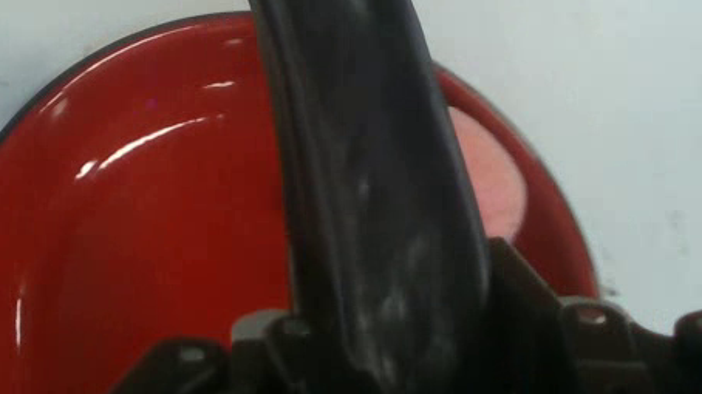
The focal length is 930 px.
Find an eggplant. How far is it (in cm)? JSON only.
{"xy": [356, 153], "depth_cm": 16.9}
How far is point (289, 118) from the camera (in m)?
0.17
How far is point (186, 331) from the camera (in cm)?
36.1
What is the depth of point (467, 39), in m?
0.44
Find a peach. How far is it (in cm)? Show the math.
Position in the image: (487, 175)
Edge pixels: (480, 124), (514, 238)
Size in pixels = √((514 − 480)² + (238 − 124)²) = 119 px
Physical size ≈ 4.8 cm
Depth = focal length × physical size / size in pixels = 930 × 4.8 / 119 = 37.5 cm
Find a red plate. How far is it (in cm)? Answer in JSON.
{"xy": [110, 258], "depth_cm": 36.8}
